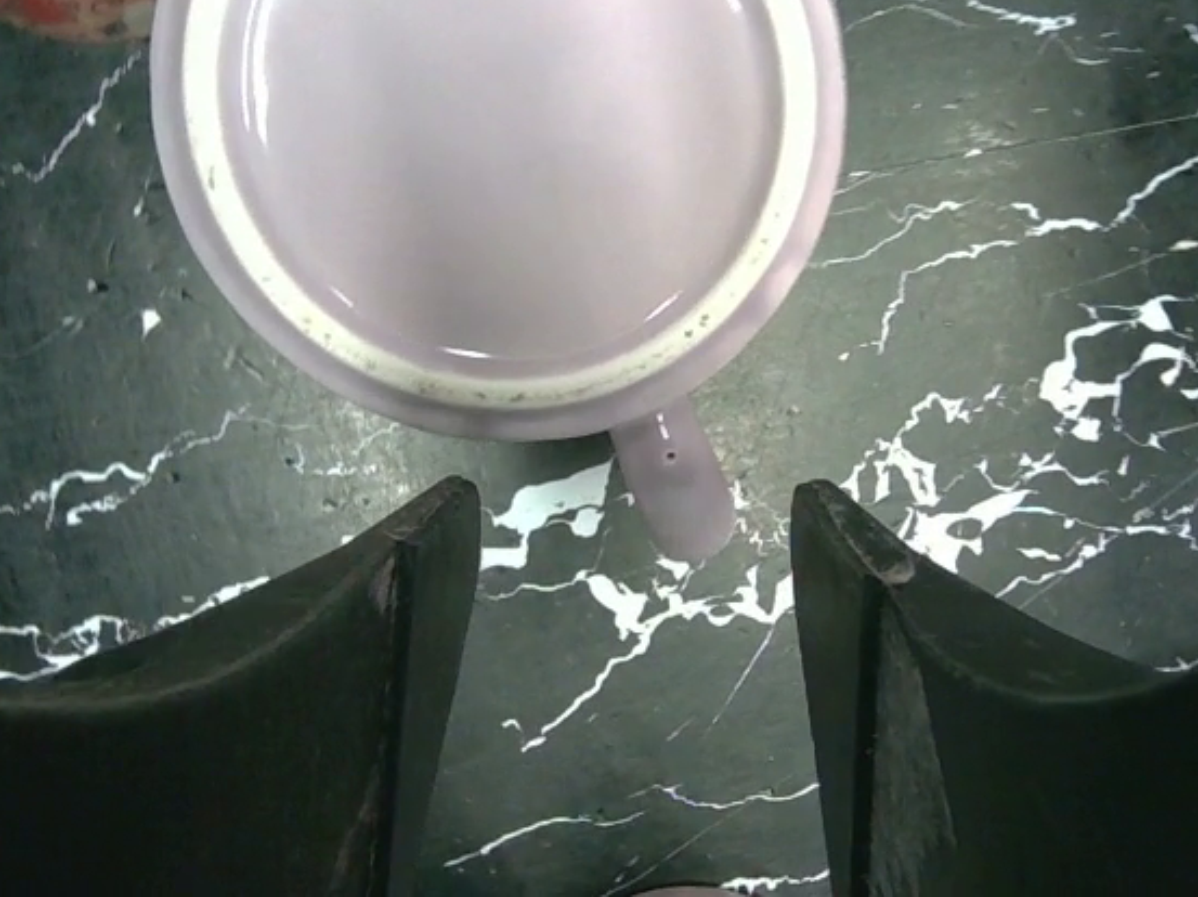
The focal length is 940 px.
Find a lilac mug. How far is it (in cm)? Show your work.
Location: (497, 63)
Edge pixels: (154, 40), (816, 239)
Size in pixels = sqrt((816 - 154)^2 + (239 - 40)^2) = 691 px
Physical size ≈ 9.9 cm
Distance = focal length * physical size / size in pixels = 940 * 9.9 / 691 = 13.5 cm
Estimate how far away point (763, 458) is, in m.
0.24
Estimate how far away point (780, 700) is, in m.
0.25
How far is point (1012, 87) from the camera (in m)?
0.23
